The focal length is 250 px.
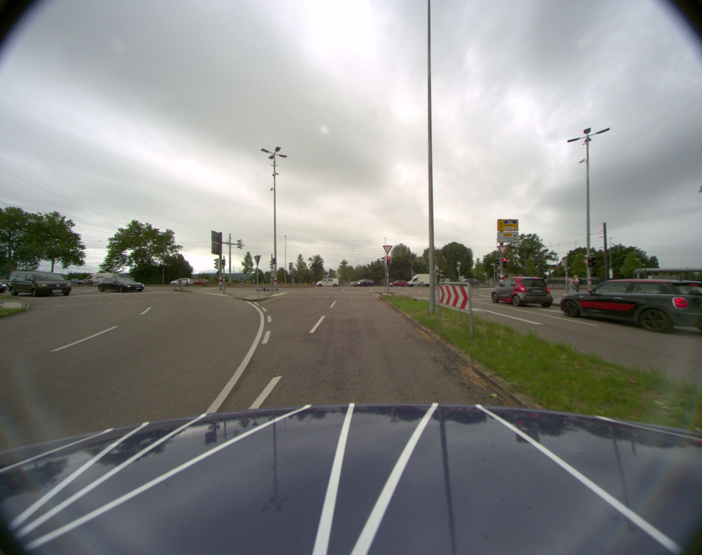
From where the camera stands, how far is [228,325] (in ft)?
29.2

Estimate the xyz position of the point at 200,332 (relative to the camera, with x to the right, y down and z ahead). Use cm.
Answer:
(-484, 167, 787)

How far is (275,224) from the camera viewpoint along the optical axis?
25107mm

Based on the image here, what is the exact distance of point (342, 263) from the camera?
63342 mm

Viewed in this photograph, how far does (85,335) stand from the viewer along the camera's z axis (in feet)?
25.7

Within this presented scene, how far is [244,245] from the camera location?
31145 millimetres

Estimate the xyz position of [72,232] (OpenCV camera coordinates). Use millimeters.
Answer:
(-63816, -10946, 56162)

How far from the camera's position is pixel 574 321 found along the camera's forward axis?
8.76 metres

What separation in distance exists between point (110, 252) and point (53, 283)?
4374 cm

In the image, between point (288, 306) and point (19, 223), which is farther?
point (19, 223)

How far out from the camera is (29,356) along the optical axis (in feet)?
19.2

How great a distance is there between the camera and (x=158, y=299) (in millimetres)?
18363

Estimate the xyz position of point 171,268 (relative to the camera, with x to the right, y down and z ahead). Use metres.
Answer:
(-41.23, -2.77, 56.21)

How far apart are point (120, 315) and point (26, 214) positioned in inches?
2906

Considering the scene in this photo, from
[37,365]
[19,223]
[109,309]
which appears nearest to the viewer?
[37,365]

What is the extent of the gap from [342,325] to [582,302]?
27.7 feet

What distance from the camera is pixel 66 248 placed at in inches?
2115

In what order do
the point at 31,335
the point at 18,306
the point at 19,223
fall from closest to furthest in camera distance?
the point at 31,335
the point at 18,306
the point at 19,223

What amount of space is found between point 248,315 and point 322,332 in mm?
5222

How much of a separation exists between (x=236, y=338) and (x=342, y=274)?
56.1 meters

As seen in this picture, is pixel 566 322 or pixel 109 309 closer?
pixel 566 322

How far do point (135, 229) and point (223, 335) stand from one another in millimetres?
66103

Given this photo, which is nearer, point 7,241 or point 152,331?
point 152,331
